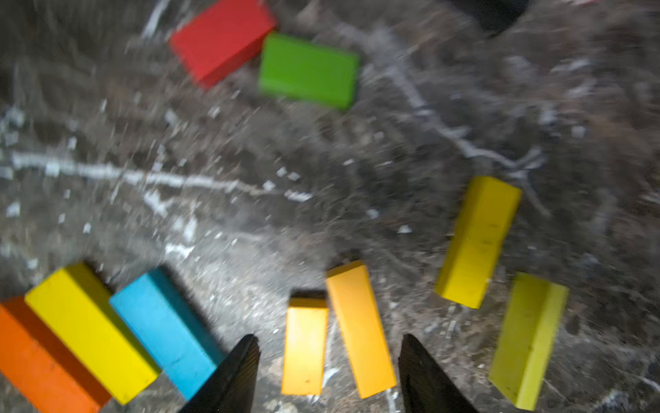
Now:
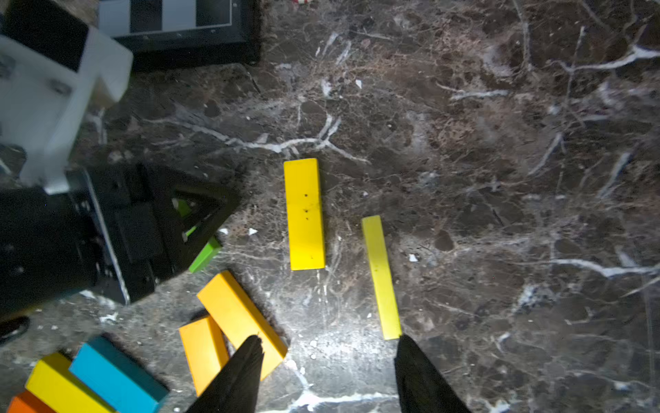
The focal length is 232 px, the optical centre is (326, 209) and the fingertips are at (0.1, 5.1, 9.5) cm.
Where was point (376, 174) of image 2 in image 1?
[549, 233]
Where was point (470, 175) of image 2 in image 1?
[622, 276]
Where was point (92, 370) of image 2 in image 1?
[145, 312]
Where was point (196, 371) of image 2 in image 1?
[289, 358]
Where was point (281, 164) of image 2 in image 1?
[466, 171]
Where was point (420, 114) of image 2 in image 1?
[613, 196]
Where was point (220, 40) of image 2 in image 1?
out of view
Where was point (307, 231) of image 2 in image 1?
[480, 265]
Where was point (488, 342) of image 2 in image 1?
out of view
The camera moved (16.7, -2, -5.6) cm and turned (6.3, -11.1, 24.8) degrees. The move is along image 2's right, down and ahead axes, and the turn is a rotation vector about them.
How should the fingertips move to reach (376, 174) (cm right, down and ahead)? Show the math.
Match in image 1: (549, 233)
Lens distortion: small
Without the rotation = (549, 233) rotated by (-6.3, 11.1, -24.8) degrees = (645, 136)
Disparity in x = 645 - 376 = 269 px
Pixels from centre = 645 - 326 = 319 px
Depth = (focal length * move right - pixels from centre * move ahead) / disparity = (232 * 16.7 - 319 * (-5.6)) / 269 = (3874.4 - (-1786.4)) / 269 = 5660.8 / 269 = 21.0 cm
Right of the camera ≈ 4.5 cm
Down from the camera ≈ -3.0 cm
Offset = (right, down, depth) - fingertips = (4.5, -3.0, 21.0) - (0.1, 5.1, 9.5) = (4.4, -8.1, 11.5) cm
Between the fingers? no
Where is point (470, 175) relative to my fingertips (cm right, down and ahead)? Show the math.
Match in image 1: (622, 276)
Lens distortion: small
Without the rotation = (622, 276) rotated by (-6.3, 11.1, -24.8) degrees = (793, 139)
Disparity in x = 793 - 470 = 323 px
Pixels from centre = 793 - 326 = 467 px
Depth = (focal length * move right - pixels from centre * move ahead) / disparity = (232 * 16.7 - 467 * (-5.6)) / 323 = (3874.4 - (-2615.2)) / 323 = 6489.6 / 323 = 20.1 cm
Right of the camera = (x - centre x) * depth / focal length = (470 - 326) * 20.1 / 232 = 12.5 cm
Down from the camera = (y - centre y) * depth / focal length = (175 - 209) * 20.1 / 232 = -2.9 cm
Offset = (right, down, depth) - fingertips = (12.5, -2.9, 20.1) - (0.1, 5.1, 9.5) = (12.4, -8.0, 10.6) cm
Between the fingers? no
